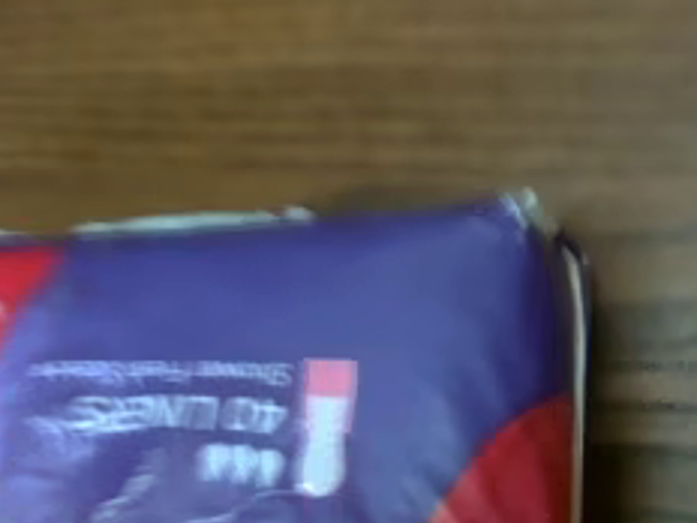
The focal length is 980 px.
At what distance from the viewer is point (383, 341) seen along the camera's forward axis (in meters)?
0.121

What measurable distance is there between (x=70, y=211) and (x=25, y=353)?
0.274ft

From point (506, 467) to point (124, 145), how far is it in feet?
0.421

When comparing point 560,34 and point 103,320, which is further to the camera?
point 560,34

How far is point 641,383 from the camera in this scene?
15.3 centimetres

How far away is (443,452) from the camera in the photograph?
0.375 ft

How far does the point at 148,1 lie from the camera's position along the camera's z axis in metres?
0.215

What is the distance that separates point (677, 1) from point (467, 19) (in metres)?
0.037

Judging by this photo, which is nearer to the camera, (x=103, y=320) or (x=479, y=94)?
(x=103, y=320)

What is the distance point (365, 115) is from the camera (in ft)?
0.606

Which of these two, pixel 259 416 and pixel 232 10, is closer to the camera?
pixel 259 416

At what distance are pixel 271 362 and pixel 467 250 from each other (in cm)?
2.8

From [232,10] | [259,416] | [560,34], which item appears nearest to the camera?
[259,416]

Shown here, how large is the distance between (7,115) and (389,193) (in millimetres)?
103

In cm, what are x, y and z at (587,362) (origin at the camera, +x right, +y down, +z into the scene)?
(3.9, 1.7, 15.7)

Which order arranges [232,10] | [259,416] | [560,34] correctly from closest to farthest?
[259,416], [560,34], [232,10]

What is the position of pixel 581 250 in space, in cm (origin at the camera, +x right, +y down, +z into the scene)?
(3.9, -0.2, 16.0)

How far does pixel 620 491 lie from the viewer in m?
0.152

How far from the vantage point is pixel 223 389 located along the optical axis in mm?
125

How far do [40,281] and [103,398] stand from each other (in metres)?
0.023

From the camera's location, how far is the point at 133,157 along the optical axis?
21.0 cm

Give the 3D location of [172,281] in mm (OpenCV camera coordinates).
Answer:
(-24, 3, 135)

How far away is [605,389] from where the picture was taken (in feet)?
0.510
